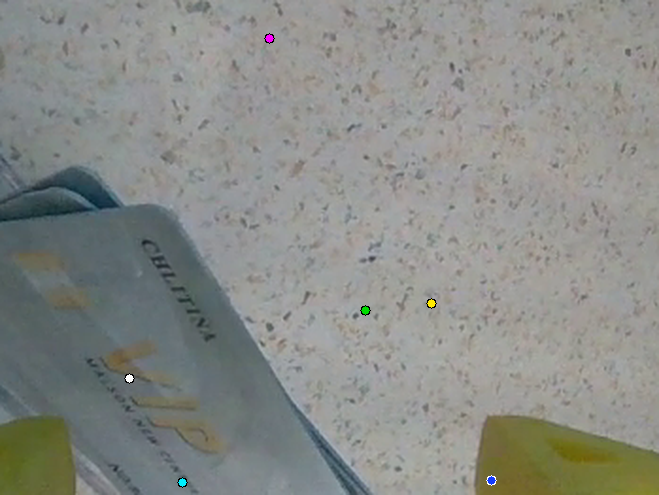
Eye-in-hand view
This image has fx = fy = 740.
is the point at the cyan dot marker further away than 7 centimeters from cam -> Yep.
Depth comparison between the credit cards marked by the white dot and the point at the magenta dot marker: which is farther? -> point at the magenta dot marker
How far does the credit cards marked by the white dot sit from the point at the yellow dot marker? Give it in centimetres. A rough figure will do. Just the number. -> 18
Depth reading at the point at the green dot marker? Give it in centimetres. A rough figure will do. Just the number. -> 26
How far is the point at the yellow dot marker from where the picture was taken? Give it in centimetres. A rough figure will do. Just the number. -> 28
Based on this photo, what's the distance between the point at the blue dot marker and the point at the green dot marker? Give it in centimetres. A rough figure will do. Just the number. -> 17
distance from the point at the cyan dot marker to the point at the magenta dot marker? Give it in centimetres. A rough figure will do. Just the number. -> 14
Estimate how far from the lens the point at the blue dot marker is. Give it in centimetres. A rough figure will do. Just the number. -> 9
